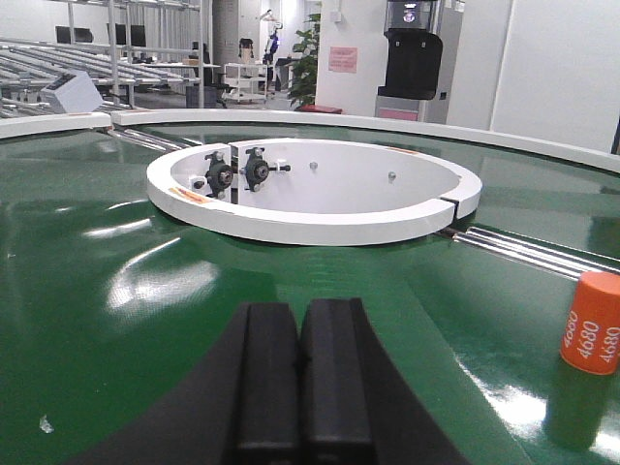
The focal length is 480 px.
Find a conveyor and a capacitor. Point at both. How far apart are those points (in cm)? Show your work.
Conveyor: pixel (116, 320), depth: about 43.1 cm
Capacitor: pixel (591, 324), depth: about 39.2 cm
Offset in the image plane: about 40.2 cm
Depth offset = 43.1 - 39.2 = 3.9 cm
Straight-line distance = sqrt(offset in the image plane^2 + depth offset^2) = sqrt(40.2^2 + 3.9^2) = 40.4 cm
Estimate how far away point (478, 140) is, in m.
1.458
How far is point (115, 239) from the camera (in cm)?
60.0
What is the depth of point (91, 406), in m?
0.328
